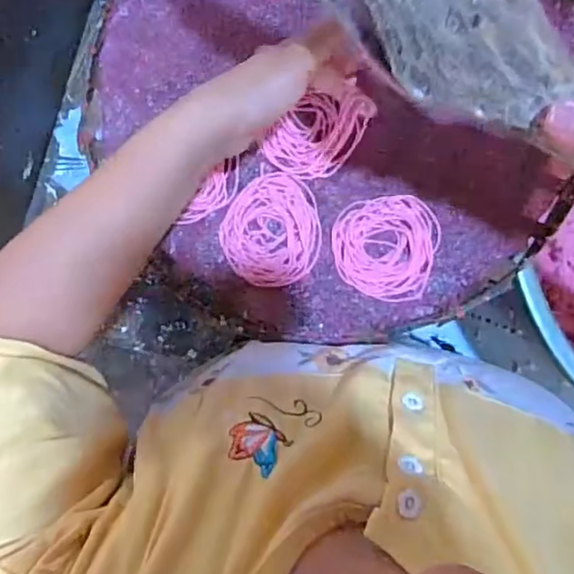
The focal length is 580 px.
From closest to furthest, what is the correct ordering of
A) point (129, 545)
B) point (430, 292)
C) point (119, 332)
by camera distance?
point (129, 545), point (430, 292), point (119, 332)

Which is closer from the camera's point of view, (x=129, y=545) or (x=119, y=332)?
(x=129, y=545)

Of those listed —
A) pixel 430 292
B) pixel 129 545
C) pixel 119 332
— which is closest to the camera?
pixel 129 545

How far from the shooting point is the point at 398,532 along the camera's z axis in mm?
265

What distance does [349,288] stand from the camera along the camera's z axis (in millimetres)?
427

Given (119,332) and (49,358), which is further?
(119,332)

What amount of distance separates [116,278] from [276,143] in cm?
15.8

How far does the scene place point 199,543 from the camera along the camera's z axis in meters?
0.258

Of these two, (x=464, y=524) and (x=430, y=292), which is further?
(x=430, y=292)

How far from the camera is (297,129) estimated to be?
0.429 m

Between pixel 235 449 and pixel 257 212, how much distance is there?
183 millimetres

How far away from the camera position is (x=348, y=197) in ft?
1.418

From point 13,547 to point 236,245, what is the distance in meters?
0.241

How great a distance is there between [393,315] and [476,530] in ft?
0.585

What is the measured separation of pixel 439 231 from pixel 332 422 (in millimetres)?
176

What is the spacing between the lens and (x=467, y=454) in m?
0.318

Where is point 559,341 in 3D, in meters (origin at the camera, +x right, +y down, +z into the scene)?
(0.211, 0.041, 0.463)

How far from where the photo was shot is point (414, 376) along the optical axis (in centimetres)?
36.2

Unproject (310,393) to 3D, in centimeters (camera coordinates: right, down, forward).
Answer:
(1.4, 6.1, 34.8)

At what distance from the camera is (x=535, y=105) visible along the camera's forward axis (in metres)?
0.261

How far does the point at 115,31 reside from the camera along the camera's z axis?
1.430ft

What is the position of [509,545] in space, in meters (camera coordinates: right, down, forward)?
(0.096, 0.111, 0.267)

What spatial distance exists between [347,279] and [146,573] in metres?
0.241
